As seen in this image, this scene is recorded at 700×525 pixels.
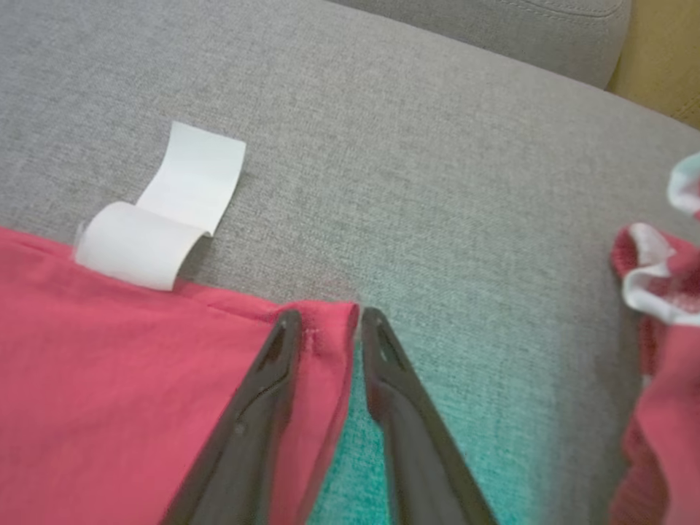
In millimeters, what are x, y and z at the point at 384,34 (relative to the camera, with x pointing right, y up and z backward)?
(18, 118, -195)

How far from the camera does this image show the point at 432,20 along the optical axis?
28.6 centimetres

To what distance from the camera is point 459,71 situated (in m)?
0.192

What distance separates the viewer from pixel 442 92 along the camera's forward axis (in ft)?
0.591

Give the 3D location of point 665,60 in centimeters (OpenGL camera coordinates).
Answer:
(25.6, 16.4, -30.7)

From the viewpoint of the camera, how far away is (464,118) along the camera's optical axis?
17.3 cm

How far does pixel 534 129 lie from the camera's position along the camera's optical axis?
18.1 centimetres

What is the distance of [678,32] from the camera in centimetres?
30.0

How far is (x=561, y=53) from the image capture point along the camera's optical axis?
11.55 inches

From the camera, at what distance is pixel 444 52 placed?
19.8 cm

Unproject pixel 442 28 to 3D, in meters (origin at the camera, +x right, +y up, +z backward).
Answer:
(0.070, 0.177, -0.287)

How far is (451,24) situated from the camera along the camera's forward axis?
0.935 ft
